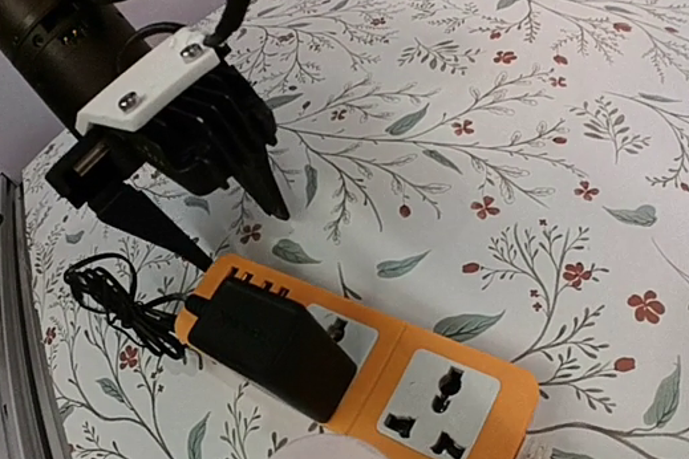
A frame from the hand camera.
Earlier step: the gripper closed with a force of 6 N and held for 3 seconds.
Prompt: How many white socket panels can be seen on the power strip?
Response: Two white socket panels can be seen.

Prompt: Give the true size of the adapter located at x=268, y=345 along its longest axis. (Unit: centimetres)
Response: 5.8 centimeters.

Prompt: Find the true width of the adapter located at x=268, y=345. (Unit: centimetres)
Response: 2.7 centimeters.

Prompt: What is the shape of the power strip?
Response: Long rectangle with rounded corners

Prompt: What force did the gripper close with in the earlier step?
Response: The gripper closed with a force of 6 N.

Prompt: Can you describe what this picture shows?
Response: A dark robot gripper is next to an orange power strip with a black adapter on it, all on a white surface with a floral pattern.

